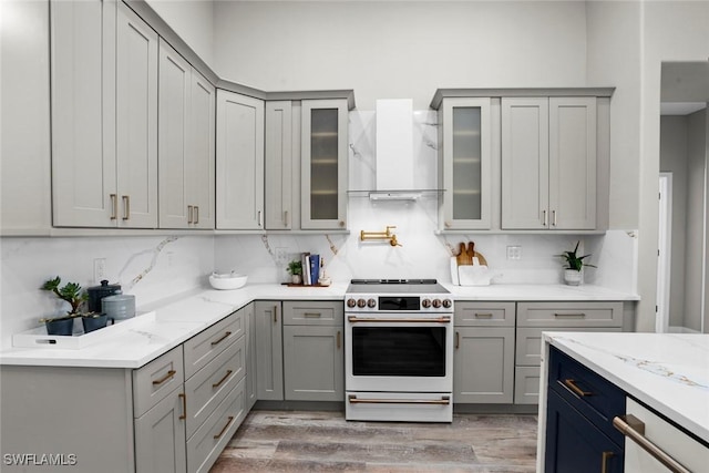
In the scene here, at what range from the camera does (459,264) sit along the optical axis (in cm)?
323

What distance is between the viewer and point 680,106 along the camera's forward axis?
4375 millimetres

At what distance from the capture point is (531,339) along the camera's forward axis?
2703 millimetres

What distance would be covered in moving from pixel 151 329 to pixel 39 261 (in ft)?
1.85

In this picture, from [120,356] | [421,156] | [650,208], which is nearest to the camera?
[120,356]

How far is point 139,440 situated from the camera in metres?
1.42

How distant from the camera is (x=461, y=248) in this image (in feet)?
10.9

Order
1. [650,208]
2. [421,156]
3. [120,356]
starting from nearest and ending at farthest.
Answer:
[120,356]
[650,208]
[421,156]

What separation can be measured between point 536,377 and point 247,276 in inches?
98.4

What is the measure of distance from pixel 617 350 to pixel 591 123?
2.28 m

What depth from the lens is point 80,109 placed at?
4.80ft

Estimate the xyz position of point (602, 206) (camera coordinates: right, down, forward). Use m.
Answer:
(1.99, -0.24, 2.96)

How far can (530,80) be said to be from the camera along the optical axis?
3344mm

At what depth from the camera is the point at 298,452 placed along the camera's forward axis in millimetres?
2334

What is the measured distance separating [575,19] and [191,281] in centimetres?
407

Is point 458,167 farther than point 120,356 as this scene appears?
Yes

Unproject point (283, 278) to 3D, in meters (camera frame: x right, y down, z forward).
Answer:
(-0.66, 0.39, 3.38)

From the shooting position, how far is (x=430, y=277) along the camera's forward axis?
3336 mm

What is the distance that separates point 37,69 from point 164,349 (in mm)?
1151

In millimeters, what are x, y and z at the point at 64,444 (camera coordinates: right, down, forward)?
(-1101, 791, 1396)

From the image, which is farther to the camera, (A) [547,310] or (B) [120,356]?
(A) [547,310]

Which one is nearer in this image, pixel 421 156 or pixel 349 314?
pixel 349 314

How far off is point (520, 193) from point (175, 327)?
2.64 m
